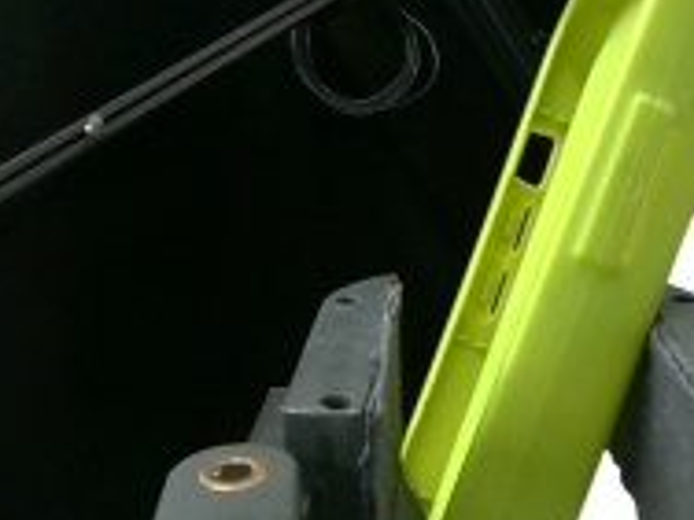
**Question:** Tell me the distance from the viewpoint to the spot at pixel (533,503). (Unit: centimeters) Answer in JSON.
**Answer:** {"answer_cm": 10.4}

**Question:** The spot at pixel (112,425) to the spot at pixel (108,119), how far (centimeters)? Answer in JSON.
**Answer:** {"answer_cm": 45.6}

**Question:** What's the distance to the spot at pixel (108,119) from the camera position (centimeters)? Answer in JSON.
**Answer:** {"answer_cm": 124.2}

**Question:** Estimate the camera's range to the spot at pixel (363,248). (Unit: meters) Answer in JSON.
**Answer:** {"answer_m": 1.409}

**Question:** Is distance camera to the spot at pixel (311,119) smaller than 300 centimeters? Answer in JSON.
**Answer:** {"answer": true}

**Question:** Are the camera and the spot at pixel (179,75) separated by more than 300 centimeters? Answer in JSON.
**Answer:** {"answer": false}

